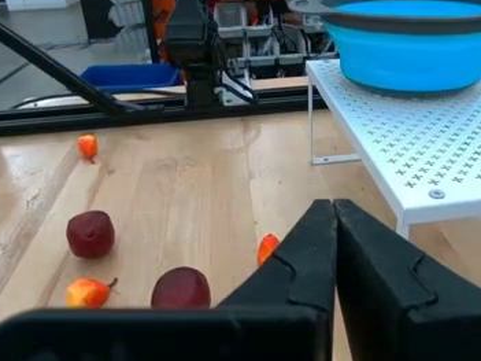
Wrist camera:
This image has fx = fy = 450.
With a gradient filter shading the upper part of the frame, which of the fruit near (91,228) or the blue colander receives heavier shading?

the blue colander

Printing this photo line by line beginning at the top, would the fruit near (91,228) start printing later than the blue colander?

yes

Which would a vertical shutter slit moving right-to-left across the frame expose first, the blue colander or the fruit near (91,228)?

the blue colander

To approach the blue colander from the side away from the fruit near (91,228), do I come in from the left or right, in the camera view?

right

